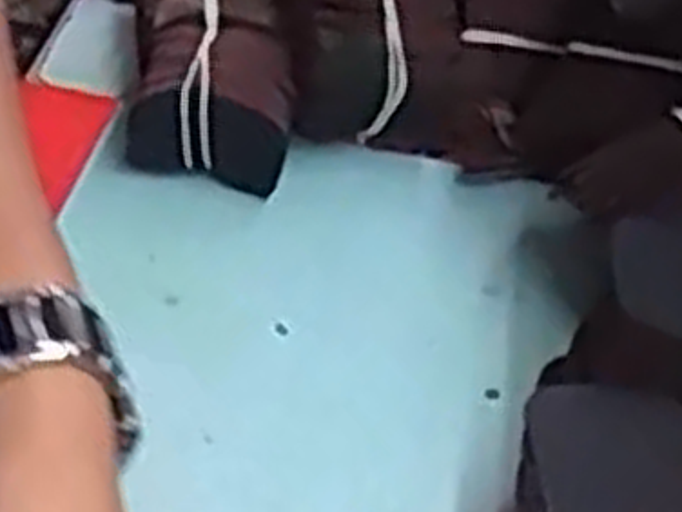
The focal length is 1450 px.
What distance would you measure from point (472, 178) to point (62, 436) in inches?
19.69

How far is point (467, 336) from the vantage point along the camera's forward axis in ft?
2.180

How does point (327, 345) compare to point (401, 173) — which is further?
point (401, 173)

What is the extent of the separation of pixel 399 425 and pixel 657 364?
112mm

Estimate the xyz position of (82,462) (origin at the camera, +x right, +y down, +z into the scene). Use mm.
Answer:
(-50, 40, 275)

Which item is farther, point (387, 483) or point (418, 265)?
point (418, 265)

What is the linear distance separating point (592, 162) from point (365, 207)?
11.2 cm

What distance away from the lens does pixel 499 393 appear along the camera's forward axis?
2.084 ft

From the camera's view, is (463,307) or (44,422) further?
(463,307)

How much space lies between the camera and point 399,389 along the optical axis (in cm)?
63.2

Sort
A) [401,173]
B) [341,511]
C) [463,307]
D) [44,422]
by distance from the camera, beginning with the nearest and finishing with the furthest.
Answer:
[44,422], [341,511], [463,307], [401,173]

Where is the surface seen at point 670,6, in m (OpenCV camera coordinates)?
(0.140, -0.107, 0.647)

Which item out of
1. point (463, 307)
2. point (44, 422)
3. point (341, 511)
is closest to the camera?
point (44, 422)

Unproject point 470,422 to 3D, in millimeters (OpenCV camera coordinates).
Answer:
(55, 71, 626)

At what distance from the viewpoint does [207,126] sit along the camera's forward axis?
71.2 cm

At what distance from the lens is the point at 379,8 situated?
741mm

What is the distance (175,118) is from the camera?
718 mm

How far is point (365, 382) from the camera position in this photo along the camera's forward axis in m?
0.636

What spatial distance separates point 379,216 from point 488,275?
0.210 ft

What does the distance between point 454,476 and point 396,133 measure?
22.5 cm

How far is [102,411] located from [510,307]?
0.413 metres

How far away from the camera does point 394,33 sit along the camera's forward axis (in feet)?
2.422

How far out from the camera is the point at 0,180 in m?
0.310
